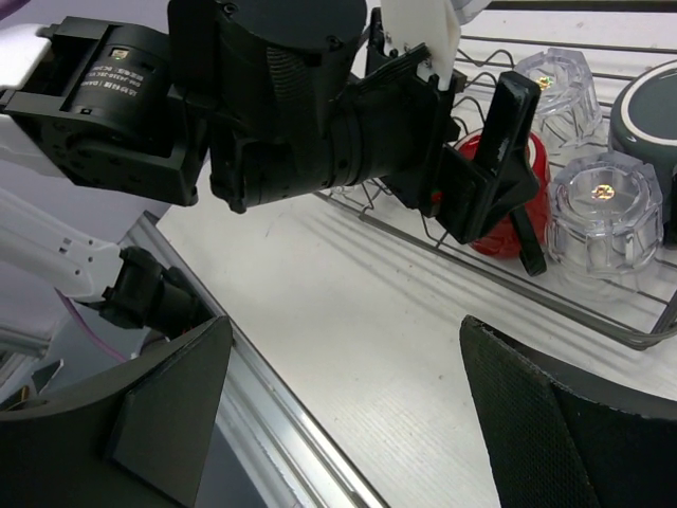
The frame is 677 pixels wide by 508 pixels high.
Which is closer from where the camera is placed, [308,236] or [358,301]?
[358,301]

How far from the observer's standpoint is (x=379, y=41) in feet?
0.788

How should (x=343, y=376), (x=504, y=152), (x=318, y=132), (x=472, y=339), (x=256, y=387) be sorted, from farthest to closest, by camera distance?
(x=256, y=387) > (x=343, y=376) > (x=504, y=152) > (x=318, y=132) > (x=472, y=339)

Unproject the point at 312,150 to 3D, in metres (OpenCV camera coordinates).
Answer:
(-0.017, -0.053, 0.201)

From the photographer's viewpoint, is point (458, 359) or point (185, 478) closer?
point (185, 478)

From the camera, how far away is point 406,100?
0.230 m

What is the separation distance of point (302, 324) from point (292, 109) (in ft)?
1.158

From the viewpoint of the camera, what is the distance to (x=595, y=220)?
266mm

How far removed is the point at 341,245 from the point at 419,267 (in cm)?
11.2

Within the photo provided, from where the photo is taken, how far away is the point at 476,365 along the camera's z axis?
13.0cm

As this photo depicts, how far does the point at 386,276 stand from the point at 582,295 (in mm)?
192

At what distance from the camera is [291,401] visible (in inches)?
17.62

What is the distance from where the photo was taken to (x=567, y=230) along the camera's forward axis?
279 millimetres

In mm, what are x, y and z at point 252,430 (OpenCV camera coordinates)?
(-104, 186, 455)

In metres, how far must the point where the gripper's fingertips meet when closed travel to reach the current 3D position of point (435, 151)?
0.129

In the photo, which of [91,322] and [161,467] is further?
[91,322]

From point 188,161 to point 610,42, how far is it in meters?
0.478

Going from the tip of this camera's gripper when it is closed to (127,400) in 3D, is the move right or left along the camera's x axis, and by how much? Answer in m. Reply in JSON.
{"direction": "left", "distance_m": 0.040}

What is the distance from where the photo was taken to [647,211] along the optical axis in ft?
0.817

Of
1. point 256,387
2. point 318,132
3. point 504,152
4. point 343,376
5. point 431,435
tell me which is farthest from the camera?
point 256,387

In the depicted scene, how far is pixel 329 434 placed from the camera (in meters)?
0.412

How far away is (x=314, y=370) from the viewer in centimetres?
45.4

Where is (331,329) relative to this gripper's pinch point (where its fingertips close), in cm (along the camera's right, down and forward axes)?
(-1.6, 5.9, 31.7)

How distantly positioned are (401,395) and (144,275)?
1.093ft

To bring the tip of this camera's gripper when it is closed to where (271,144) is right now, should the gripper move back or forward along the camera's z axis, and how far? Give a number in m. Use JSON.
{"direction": "forward", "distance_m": 0.047}

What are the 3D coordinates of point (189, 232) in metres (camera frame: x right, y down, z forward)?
(-0.261, -0.047, 0.689)

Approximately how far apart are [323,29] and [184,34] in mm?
51
